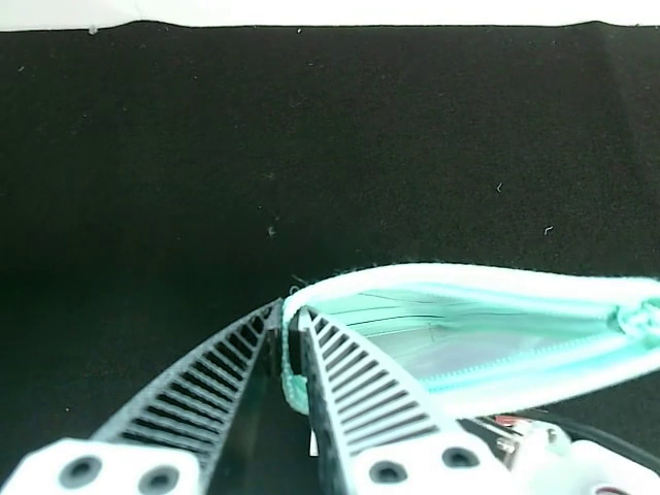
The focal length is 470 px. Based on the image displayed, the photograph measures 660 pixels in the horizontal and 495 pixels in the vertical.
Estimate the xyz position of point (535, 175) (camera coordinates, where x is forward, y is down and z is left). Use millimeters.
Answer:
(313, -43, -144)

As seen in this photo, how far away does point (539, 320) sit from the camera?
0.16 metres

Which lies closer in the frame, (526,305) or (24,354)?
(526,305)

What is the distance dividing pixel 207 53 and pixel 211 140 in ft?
0.20

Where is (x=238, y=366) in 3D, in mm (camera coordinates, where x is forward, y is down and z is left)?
(106, 29, 18)

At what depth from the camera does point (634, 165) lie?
319mm

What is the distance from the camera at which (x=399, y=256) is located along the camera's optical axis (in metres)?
0.30

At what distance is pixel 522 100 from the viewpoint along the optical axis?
0.32 metres

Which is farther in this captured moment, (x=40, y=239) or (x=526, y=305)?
(x=40, y=239)

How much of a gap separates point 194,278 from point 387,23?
0.22 m

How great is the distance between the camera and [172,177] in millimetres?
300

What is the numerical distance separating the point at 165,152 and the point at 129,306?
100 millimetres

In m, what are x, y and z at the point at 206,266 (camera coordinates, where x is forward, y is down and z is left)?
(0.291, 0.016, 0.070)

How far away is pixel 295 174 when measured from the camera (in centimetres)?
30.5

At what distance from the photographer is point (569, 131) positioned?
32.0cm

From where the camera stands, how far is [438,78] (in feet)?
1.05

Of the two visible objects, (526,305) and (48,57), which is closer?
(526,305)

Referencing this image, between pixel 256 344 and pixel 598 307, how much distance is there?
4.60 inches

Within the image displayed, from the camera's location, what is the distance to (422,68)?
1.057 feet

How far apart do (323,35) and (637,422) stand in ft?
1.03

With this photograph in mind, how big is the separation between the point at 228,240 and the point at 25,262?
122 millimetres
